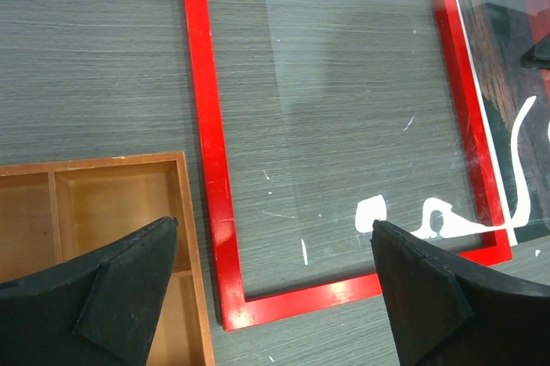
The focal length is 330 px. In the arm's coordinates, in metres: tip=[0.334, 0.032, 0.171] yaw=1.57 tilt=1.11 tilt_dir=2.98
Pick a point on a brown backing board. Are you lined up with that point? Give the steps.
Brown backing board: at (41, 213)
Spot straight below the gripper: (226, 239)
Error right in the image ≈ -0.141 m
Error up in the image ≈ 0.019 m
Image right, in the arm's axes = (cos(yaw), sin(yaw)) = (cos(1.57), sin(1.57)) = (0.001, 1.000)
Image up, in the arm's axes = (-sin(yaw), cos(yaw)) = (-1.000, 0.001)
Move = error right × image right + error up × image up = -0.141 × (0.001, 1.000) + 0.019 × (-1.000, 0.001) = (-0.019, -0.141) m
New position = tip + move = (0.334, 0.032) + (-0.019, -0.141) = (0.315, -0.109) m
Distance to move = √((-0.019)² + (-0.141)²) = 0.142 m
Lined up (within 0.02 m)? 0.142 ≥ 0.02, so no
